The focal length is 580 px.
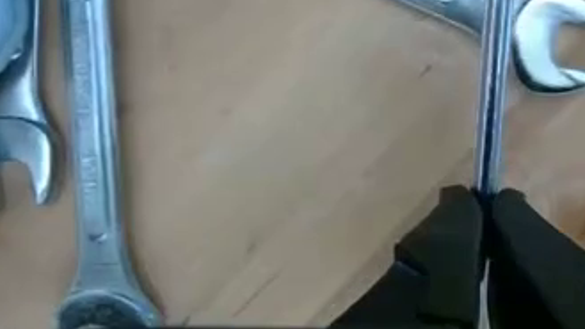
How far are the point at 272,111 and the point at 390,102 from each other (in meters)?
0.027

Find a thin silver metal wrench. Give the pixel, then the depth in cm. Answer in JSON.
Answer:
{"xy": [496, 4], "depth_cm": 11.1}

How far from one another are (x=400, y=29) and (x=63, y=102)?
7.8 centimetres

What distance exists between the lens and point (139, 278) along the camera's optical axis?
14.8cm

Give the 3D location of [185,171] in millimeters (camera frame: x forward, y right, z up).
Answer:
(141, -24, -1)

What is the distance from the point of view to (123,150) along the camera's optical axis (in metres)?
0.144

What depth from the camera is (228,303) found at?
0.471 ft

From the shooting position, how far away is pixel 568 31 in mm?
117

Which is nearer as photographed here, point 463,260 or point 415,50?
point 463,260

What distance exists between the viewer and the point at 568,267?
0.069 metres

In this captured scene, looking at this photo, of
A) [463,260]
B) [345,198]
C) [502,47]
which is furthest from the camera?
[345,198]

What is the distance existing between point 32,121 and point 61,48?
18 millimetres

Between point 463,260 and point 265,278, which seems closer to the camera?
point 463,260

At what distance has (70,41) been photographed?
138mm

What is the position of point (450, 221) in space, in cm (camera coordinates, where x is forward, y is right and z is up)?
(8.6, 2.4, -0.9)

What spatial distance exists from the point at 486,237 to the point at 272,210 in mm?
63

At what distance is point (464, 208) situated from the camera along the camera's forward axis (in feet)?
0.301

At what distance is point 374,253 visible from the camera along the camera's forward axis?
13.4 cm
